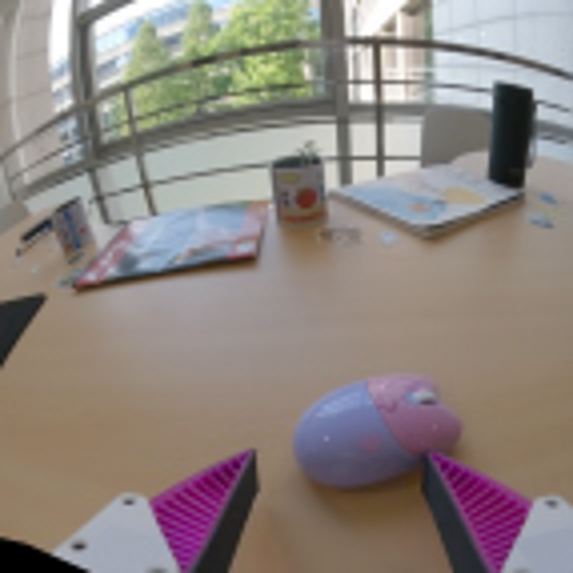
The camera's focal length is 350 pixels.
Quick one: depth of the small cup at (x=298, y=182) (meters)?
about 0.436 meters
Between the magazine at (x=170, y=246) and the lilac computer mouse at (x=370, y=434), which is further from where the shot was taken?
the magazine
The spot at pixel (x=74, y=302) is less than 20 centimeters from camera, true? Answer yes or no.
no
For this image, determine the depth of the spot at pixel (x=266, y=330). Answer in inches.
about 12.0 inches
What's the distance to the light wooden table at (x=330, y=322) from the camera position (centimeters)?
about 30.4 centimeters
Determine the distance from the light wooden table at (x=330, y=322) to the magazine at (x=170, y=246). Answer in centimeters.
about 27.9 centimeters
